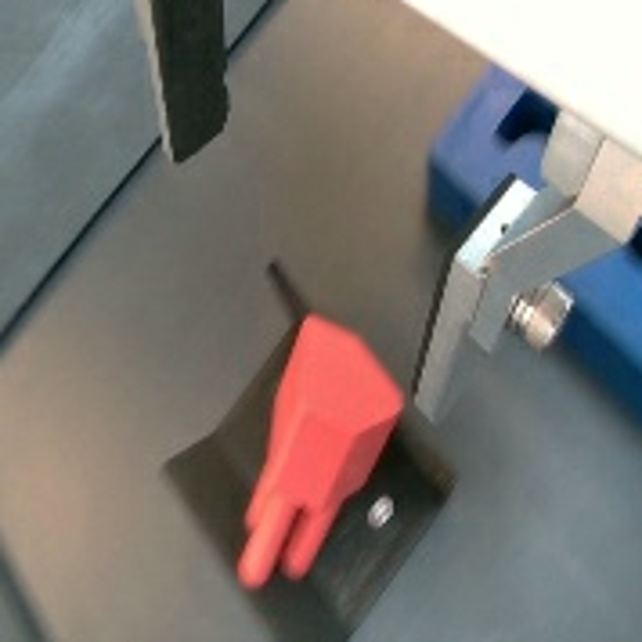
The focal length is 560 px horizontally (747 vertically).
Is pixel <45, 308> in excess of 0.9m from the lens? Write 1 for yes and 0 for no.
0
